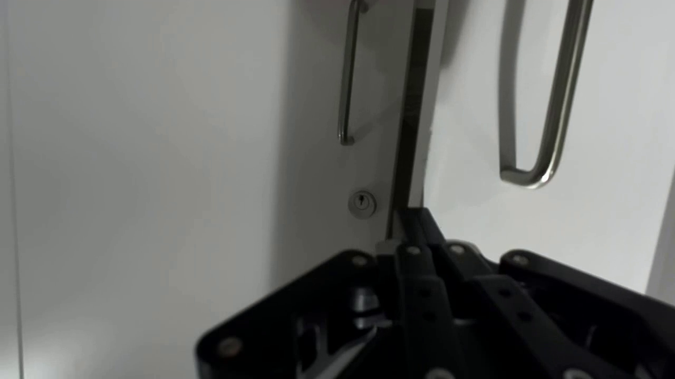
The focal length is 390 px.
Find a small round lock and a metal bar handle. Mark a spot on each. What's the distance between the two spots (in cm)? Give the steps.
Small round lock: pixel (364, 205), depth: about 32.4 cm
Metal bar handle: pixel (347, 73), depth: about 29.7 cm
Offset in the image plane: about 10.4 cm
Depth offset = 32.4 - 29.7 = 2.7 cm
Straight-line distance = sqrt(offset in the image plane^2 + depth offset^2) = sqrt(10.4^2 + 2.7^2) = 10.7 cm
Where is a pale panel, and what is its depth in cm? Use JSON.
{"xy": [170, 169], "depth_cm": 36.1}
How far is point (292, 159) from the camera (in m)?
0.33
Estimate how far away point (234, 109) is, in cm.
33.5
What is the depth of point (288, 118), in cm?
32.6
